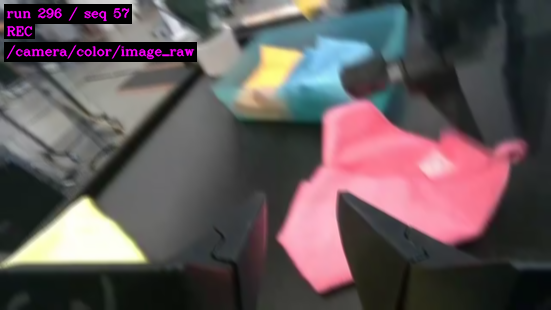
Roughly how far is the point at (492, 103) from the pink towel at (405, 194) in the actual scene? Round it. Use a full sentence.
distance from the point at (492, 103) to the pink towel at (405, 194) is roughly 0.16 metres
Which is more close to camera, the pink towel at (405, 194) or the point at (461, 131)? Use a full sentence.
Between the pink towel at (405, 194) and the point at (461, 131), the one closer to the camera is the point at (461, 131).
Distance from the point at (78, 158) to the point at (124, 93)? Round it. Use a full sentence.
A straight line from the point at (124, 93) to the point at (78, 158) would be 1.03 metres long.
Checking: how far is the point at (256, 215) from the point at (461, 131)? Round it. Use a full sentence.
A straight line from the point at (256, 215) to the point at (461, 131) would be 0.18 metres long.
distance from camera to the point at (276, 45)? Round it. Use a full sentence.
The distance between the lens and the point at (276, 45) is 0.51 metres.
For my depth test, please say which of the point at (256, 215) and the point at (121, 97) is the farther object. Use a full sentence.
Between the point at (256, 215) and the point at (121, 97), the object deeper in the scene is the point at (121, 97).
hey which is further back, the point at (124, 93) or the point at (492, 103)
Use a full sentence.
Checking the point at (124, 93) against the point at (492, 103), the farther from the camera turns out to be the point at (124, 93).
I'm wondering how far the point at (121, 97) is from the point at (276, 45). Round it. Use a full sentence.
distance from the point at (276, 45) to the point at (121, 97) is roughly 3.19 metres
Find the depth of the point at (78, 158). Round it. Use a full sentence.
In this image, the depth of the point at (78, 158) is roughly 2.47 metres.
